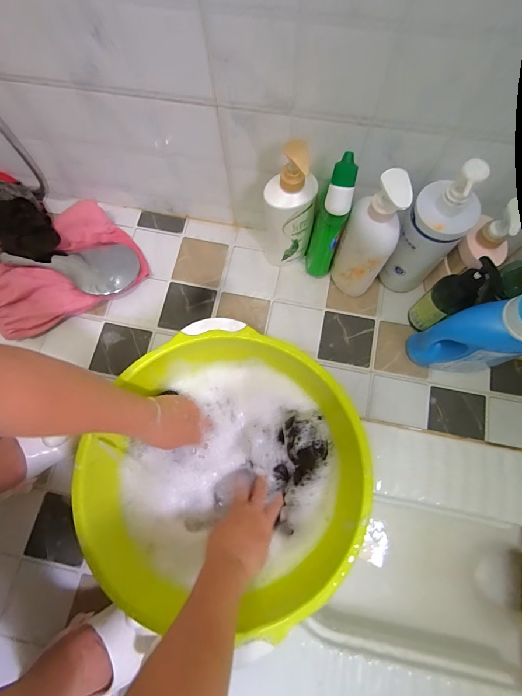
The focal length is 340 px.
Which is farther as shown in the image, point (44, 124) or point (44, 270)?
point (44, 270)

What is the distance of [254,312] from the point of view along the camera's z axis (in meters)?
0.64

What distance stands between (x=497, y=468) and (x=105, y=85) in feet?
2.71

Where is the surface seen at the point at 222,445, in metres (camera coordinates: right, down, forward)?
(-0.059, 0.150, 0.521)

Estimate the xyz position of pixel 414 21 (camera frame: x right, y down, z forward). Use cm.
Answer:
(14.7, -31.1, 32.3)

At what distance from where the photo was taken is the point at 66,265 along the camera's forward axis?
643 millimetres

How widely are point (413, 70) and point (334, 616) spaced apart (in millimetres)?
775

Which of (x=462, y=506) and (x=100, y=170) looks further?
(x=100, y=170)

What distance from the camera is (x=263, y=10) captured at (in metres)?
0.34

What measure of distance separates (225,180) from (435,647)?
32.54 inches

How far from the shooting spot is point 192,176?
583mm

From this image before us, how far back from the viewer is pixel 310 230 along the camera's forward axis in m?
0.58

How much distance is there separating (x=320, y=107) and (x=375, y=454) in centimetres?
51.3

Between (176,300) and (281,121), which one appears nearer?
(281,121)

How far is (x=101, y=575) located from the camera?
399 millimetres

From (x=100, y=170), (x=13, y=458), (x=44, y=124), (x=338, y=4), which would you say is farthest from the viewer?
(x=100, y=170)

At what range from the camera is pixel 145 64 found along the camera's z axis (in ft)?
1.35

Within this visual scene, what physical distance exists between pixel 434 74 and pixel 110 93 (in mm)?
409

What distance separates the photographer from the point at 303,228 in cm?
55.4

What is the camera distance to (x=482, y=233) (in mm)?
476

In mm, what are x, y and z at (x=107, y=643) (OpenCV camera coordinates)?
(-199, 382, 437)

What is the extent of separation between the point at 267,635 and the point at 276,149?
0.61 m

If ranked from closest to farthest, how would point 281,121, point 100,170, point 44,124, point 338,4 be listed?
point 338,4, point 281,121, point 44,124, point 100,170
